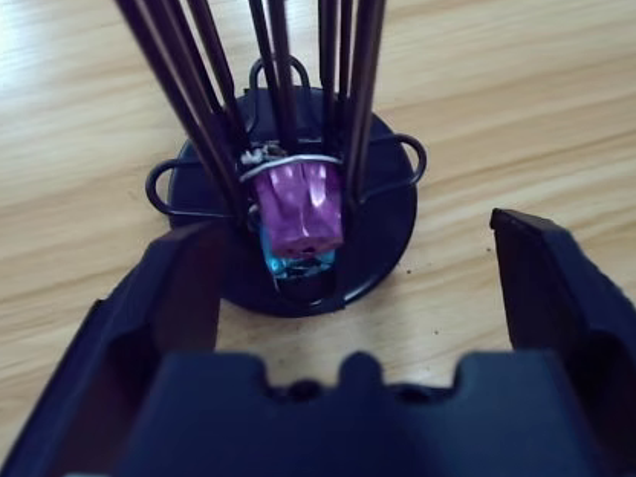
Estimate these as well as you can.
1. distance camera the point at (x=136, y=170)
Answer in inches.
8.6 inches.
2. distance camera the point at (x=309, y=321)
Answer in inches.
7.7 inches.
3. distance camera the point at (x=311, y=216)
Answer in inches.
5.5 inches.
4. distance camera the point at (x=476, y=306)
Answer in inches.
7.8 inches.
5. distance camera the point at (x=456, y=356)
Answer in inches.
7.5 inches.
6. distance camera the point at (x=379, y=147)
Answer in inches.
8.3 inches.
7. what is distance of the point at (x=474, y=100) to the camera
Answer in inches.
9.1 inches.
